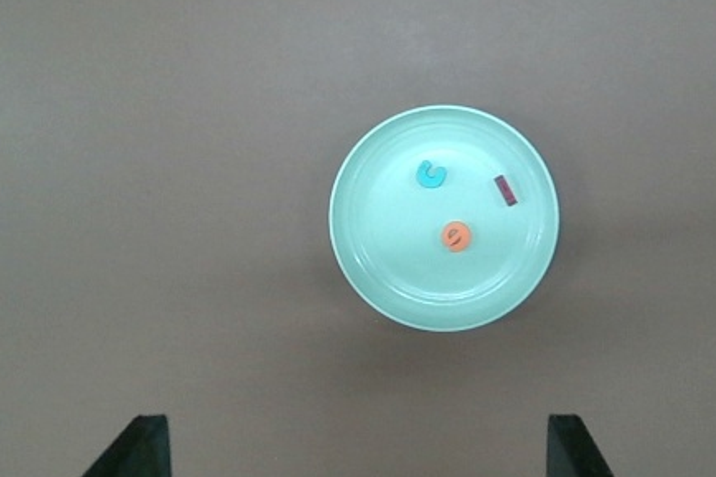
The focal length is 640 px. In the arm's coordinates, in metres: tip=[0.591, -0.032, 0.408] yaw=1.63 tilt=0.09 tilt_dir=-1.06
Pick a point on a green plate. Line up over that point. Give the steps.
Green plate: at (416, 179)
Going straight down, the gripper lands at: (427, 198)
Offset right in the picture ~ -0.009 m
Offset up in the picture ~ 0.018 m
Picture right, in the arm's axes = (cos(yaw), sin(yaw)) = (cos(1.63), sin(1.63)) = (-0.059, 0.998)
Picture up, in the arm's axes = (-sin(yaw), cos(yaw)) = (-0.998, -0.059)
Move = offset right * picture right + offset up * picture up = -0.009 * (-0.059, 0.998) + 0.018 * (-0.998, -0.059) = (-0.017, -0.010) m
Target = tip + move = (0.591, -0.032) + (-0.017, -0.010) = (0.574, -0.042) m
Distance to move = sqrt((-0.017)**2 + (-0.010)**2) = 0.01972 m
Lined up before the move (within 0.02 m)? 0.01972 < 0.02, so yes
